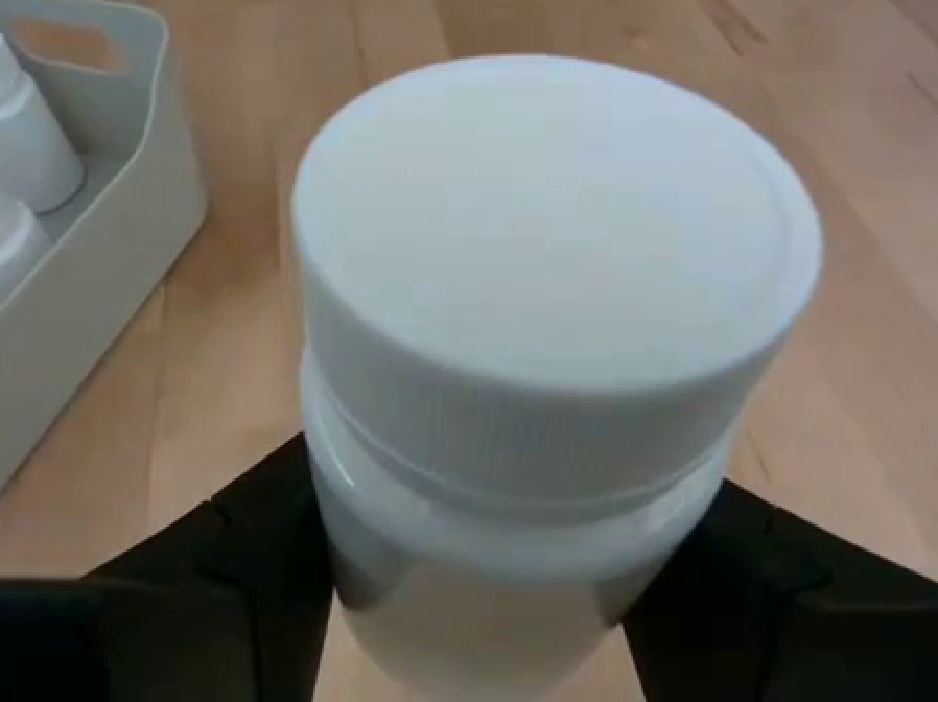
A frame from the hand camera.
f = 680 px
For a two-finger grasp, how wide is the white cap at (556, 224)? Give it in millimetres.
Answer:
38 millimetres.
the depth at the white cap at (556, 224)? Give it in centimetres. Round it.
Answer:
5 centimetres.
